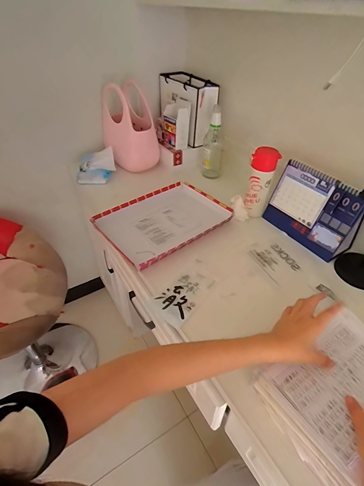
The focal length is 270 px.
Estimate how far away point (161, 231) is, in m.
0.773
